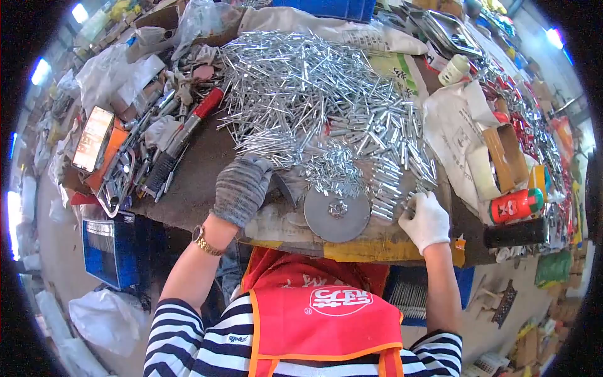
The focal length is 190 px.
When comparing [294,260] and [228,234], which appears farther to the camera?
[294,260]

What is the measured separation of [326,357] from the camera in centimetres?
15.6

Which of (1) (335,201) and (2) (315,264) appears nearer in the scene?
(1) (335,201)

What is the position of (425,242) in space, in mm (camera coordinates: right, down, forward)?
(208, 81, 288)

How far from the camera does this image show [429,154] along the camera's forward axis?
0.42 meters

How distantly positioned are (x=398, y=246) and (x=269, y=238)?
0.26 m

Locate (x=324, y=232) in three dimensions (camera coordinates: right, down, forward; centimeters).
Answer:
(3.1, 6.7, 35.6)

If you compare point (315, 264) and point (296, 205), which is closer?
point (296, 205)

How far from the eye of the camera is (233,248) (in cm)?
45.6

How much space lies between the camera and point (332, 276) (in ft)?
1.29

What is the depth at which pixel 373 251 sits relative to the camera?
0.36 m

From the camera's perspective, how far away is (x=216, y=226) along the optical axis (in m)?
0.27

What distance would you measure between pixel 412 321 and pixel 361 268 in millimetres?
393

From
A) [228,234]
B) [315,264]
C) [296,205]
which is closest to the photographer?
[228,234]

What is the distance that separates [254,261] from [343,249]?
22.3cm

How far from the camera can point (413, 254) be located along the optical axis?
1.167 feet

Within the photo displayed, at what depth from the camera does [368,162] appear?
399 mm

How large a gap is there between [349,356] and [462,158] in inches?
21.53

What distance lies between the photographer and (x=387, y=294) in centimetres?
54.3

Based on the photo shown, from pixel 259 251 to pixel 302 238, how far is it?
6.59 inches

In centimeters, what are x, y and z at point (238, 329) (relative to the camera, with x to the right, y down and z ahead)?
(-8.7, 16.9, 19.2)

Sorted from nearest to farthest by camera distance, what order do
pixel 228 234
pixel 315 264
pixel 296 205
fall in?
pixel 228 234 < pixel 296 205 < pixel 315 264

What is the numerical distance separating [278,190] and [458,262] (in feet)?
1.54
